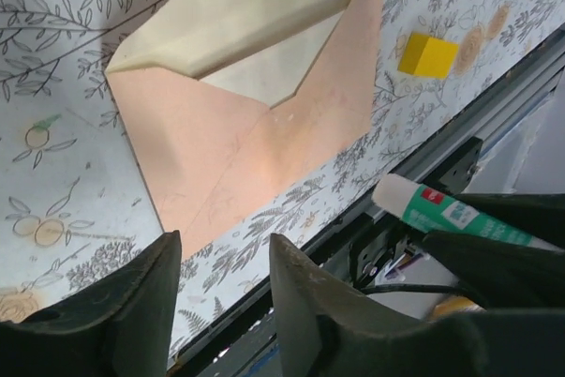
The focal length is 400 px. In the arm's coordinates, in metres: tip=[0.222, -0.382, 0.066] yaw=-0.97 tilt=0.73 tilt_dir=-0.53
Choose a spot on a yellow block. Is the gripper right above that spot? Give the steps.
Yellow block: pixel (431, 52)
Going straight down, the gripper lands at: (153, 185)
Gap right in the picture ≈ 0.203 m
Gap up in the picture ≈ 0.029 m
Picture right, in the arm's axes = (cos(yaw), sin(yaw)) = (cos(-0.97), sin(-0.97)) = (0.565, -0.825)
Picture up, in the arm's axes = (-sin(yaw), cos(yaw)) = (0.825, 0.565)
Move = gap right * picture right + gap up * picture up = 0.203 * (0.565, -0.825) + 0.029 * (0.825, 0.565) = (0.139, -0.151) m
New position = tip + move = (0.222, -0.382) + (0.139, -0.151) = (0.361, -0.533) m
Length of the move = sqrt(0.139^2 + (-0.151)^2) = 0.205 m
Lined up (within 0.02 m)? 0.205 >= 0.02, so no
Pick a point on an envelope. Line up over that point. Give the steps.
Envelope: pixel (241, 74)
Going straight down, the gripper lands at: (153, 185)
Gap right in the picture ≈ 0.050 m
Gap up in the picture ≈ 0.041 m
Picture right, in the arm's axes = (cos(yaw), sin(yaw)) = (cos(-0.97), sin(-0.97)) = (0.565, -0.825)
Picture up, in the arm's axes = (-sin(yaw), cos(yaw)) = (0.825, 0.565)
Move = gap right * picture right + gap up * picture up = 0.050 * (0.565, -0.825) + 0.041 * (0.825, 0.565) = (0.062, -0.018) m
New position = tip + move = (0.222, -0.382) + (0.062, -0.018) = (0.284, -0.400) m
Length of the move = sqrt(0.062^2 + (-0.018)^2) = 0.065 m
Lined up before the move (within 0.02 m)? 0.065 >= 0.02, so no
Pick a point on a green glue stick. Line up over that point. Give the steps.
Green glue stick: pixel (428, 210)
Going straight down, the gripper lands at: (153, 185)
Gap right in the picture ≈ 0.091 m
Gap up in the picture ≈ -0.008 m
Picture right, in the arm's axes = (cos(yaw), sin(yaw)) = (cos(-0.97), sin(-0.97)) = (0.565, -0.825)
Picture up, in the arm's axes = (-sin(yaw), cos(yaw)) = (0.825, 0.565)
Move = gap right * picture right + gap up * picture up = 0.091 * (0.565, -0.825) + (-0.008) * (0.825, 0.565) = (0.045, -0.080) m
New position = tip + move = (0.222, -0.382) + (0.045, -0.080) = (0.267, -0.462) m
Length of the move = sqrt(0.045^2 + (-0.080)^2) = 0.092 m
Lined up before the move (within 0.02 m)? 0.092 >= 0.02, so no
